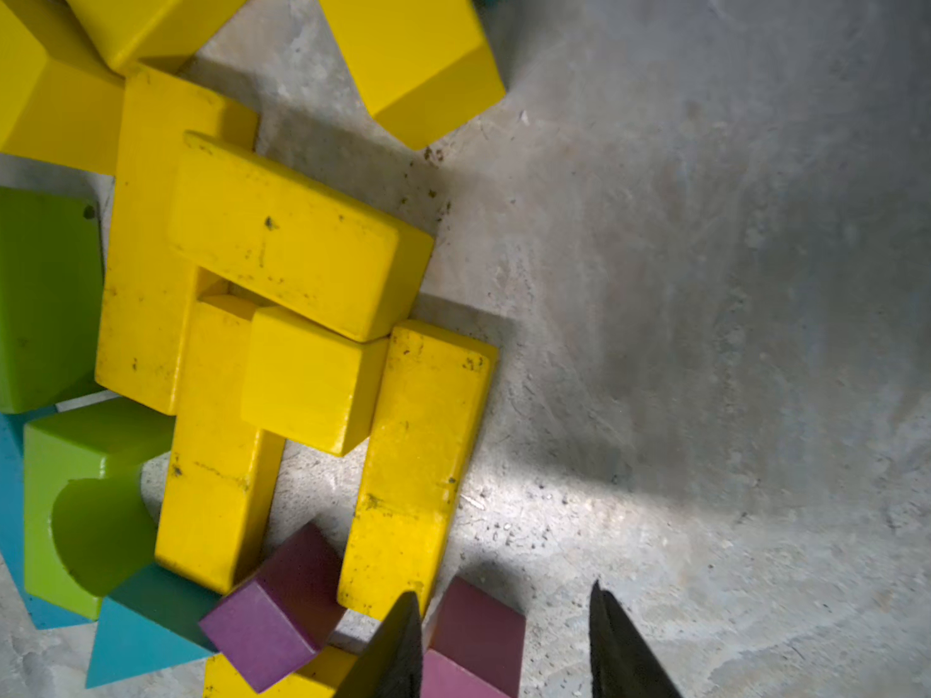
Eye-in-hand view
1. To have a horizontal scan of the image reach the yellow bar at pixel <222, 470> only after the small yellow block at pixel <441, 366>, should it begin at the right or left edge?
right
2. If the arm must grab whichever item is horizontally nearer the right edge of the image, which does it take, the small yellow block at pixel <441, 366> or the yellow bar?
the small yellow block
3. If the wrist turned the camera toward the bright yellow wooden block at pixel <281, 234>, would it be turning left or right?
left
